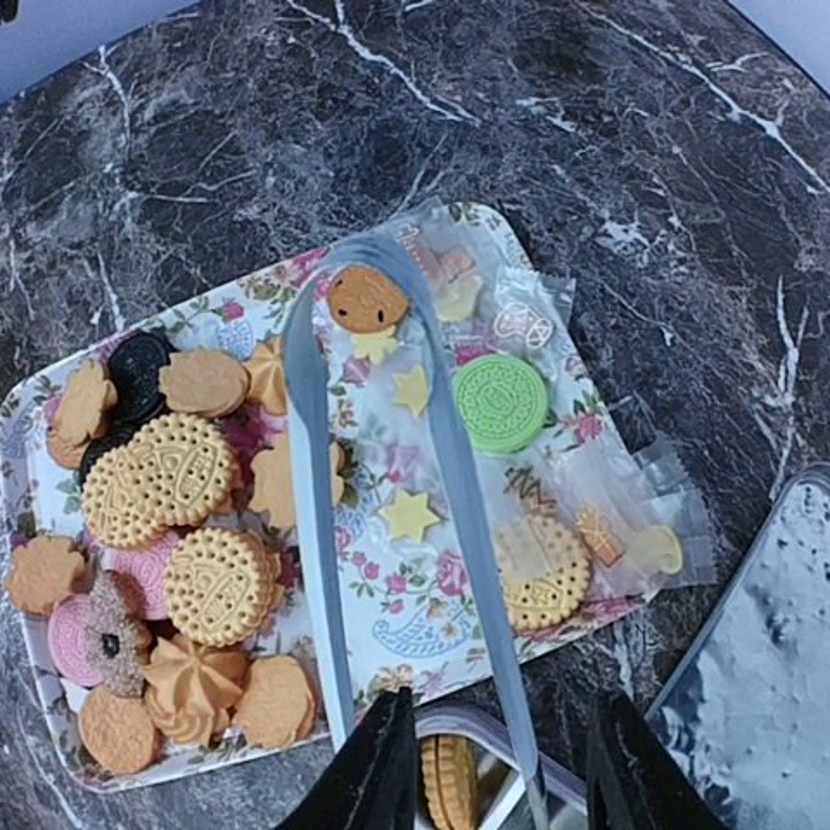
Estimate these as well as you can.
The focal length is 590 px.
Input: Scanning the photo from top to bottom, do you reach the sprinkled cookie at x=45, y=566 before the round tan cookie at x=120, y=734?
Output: yes
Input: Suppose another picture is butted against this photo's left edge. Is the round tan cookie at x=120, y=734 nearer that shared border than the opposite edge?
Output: yes
